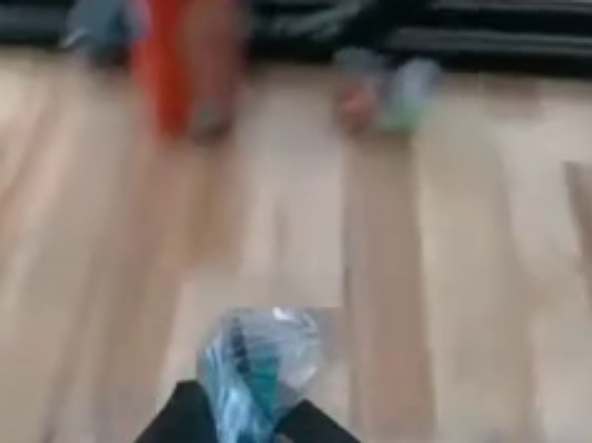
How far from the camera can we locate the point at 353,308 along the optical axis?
0.445 meters

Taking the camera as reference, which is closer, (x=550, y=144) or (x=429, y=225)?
(x=429, y=225)

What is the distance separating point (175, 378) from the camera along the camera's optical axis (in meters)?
0.402

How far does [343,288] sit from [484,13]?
27.6 centimetres

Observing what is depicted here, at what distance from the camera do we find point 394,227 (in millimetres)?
491

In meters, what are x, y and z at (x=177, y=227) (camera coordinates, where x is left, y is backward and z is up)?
(0.070, -0.477, -0.004)

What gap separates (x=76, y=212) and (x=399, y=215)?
19.2 cm

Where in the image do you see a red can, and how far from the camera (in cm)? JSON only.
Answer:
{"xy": [190, 18], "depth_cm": 47.4}

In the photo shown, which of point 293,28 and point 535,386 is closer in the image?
point 535,386

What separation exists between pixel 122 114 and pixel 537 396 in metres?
0.314

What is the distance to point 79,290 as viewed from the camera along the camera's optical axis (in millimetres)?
437

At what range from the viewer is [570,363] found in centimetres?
43.1

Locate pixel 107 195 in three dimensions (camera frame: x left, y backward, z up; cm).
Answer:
(11.7, -49.4, 1.6)

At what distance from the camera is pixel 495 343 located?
436 millimetres

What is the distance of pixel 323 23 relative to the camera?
598 millimetres

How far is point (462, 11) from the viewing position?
0.627m

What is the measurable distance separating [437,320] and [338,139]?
0.154 m

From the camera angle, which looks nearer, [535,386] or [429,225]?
[535,386]
